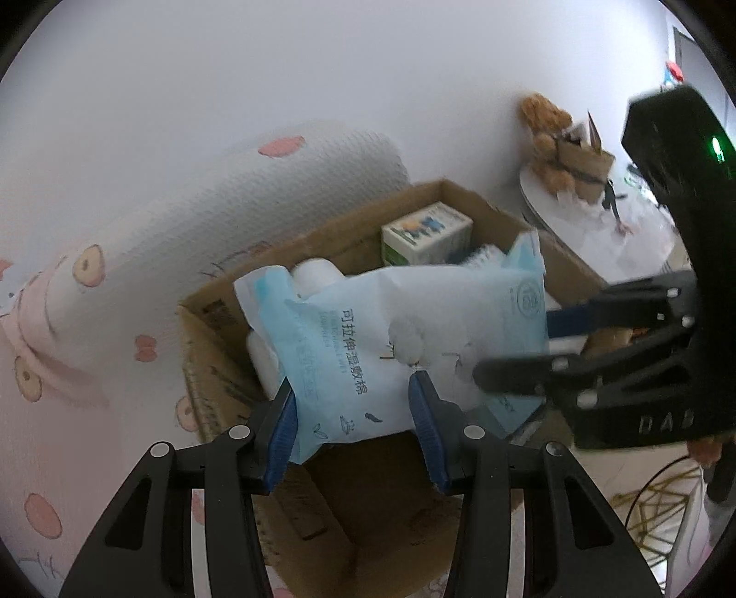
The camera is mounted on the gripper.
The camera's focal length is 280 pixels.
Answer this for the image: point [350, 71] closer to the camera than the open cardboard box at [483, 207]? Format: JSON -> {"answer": false}
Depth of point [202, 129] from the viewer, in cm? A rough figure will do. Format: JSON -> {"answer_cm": 28}
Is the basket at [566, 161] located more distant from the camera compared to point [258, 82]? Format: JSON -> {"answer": true}
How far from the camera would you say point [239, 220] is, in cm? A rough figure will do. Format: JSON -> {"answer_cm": 28}
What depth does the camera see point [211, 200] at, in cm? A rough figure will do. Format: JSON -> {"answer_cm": 26}
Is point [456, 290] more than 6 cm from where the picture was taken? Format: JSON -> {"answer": true}
